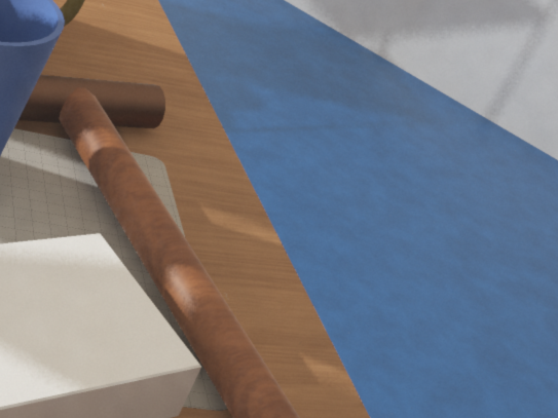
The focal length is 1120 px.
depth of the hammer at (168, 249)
0.54 meters

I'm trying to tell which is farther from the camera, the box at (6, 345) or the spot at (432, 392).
the spot at (432, 392)

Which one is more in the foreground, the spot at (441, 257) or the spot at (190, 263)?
the spot at (190, 263)

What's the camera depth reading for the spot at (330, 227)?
2.40 meters

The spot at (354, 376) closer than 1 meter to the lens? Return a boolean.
false

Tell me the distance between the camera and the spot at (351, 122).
2.87 meters

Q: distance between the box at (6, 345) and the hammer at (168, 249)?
0.13 meters

